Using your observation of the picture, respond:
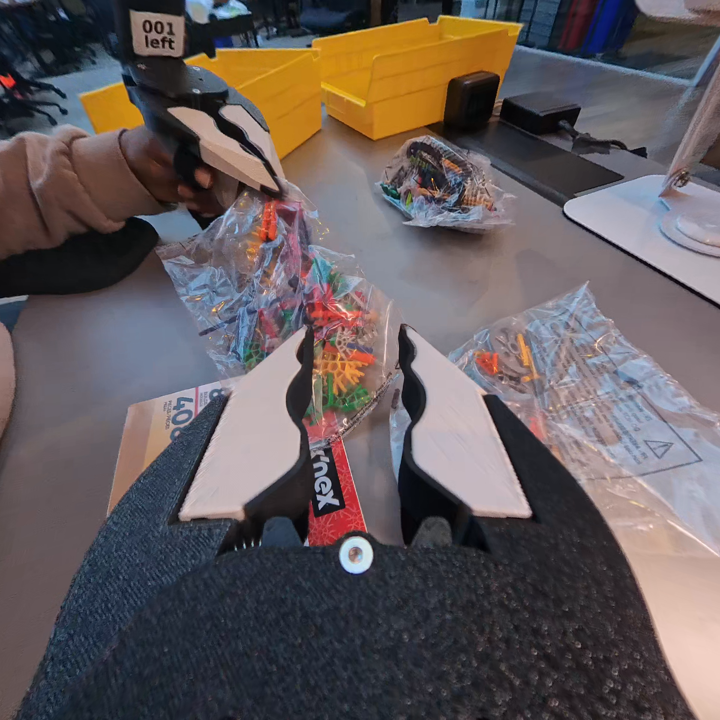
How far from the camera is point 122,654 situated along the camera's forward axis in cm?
4.1

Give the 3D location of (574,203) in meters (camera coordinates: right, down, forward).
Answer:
(0.243, -0.177, 0.342)

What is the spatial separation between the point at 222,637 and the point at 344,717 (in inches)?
0.75

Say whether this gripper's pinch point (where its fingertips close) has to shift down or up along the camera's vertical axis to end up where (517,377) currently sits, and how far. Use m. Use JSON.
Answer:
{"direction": "down", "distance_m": 0.025}

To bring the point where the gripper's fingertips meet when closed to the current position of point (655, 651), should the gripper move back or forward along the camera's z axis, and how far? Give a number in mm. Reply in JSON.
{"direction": "back", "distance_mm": 108}

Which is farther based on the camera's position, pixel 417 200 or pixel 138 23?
pixel 417 200

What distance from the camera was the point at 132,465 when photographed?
0.650 ft

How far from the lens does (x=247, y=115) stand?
10.01 inches

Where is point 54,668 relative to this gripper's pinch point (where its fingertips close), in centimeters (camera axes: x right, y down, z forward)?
(-4.3, 5.8, -11.0)

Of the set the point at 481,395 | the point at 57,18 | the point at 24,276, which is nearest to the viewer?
the point at 481,395

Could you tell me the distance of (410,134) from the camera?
20.19 inches

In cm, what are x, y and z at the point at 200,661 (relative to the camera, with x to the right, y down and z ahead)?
(-2.1, 4.0, 4.1)

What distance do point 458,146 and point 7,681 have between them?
0.659m

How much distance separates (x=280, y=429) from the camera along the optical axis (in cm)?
8.1

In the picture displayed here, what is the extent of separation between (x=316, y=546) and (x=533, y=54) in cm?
547.4

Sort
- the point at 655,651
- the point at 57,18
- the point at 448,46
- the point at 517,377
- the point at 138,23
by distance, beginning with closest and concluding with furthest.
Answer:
the point at 655,651, the point at 517,377, the point at 138,23, the point at 448,46, the point at 57,18

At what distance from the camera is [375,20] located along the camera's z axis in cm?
308.2

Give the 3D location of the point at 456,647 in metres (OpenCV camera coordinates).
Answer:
(0.013, 0.040, 0.042)

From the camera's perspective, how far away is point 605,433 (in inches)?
6.11

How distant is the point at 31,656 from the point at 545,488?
0.790 ft

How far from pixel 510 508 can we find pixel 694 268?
1.149ft

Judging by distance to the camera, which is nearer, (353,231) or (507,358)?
(507,358)

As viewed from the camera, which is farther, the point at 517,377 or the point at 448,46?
the point at 448,46

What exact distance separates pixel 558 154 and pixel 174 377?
0.557 metres

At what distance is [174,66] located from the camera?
9.87 inches

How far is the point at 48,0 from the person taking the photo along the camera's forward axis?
406.8cm

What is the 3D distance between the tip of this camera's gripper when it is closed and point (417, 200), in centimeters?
25.0
